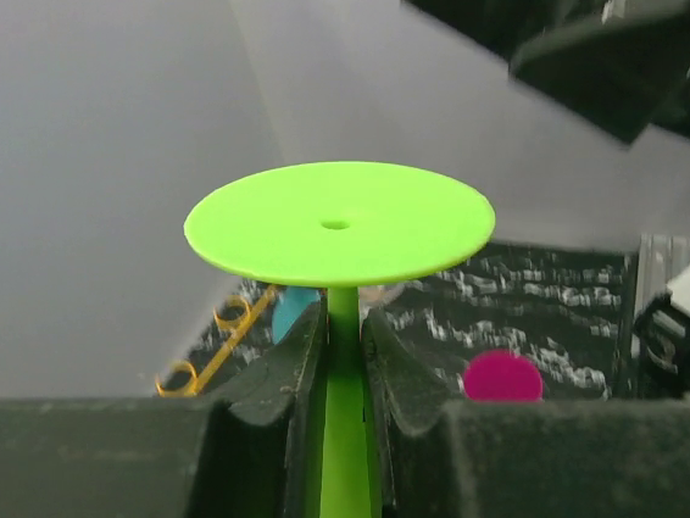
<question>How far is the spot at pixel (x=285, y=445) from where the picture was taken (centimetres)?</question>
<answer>6.0</answer>
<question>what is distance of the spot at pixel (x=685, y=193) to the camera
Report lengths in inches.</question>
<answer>29.1</answer>
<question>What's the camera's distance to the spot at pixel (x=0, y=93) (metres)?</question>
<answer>0.607</answer>
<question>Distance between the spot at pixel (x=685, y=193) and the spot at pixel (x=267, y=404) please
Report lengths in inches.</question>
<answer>34.3</answer>
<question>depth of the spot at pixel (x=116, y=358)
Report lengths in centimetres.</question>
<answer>79.9</answer>
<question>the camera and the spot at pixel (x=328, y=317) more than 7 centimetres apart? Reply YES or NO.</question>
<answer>YES</answer>
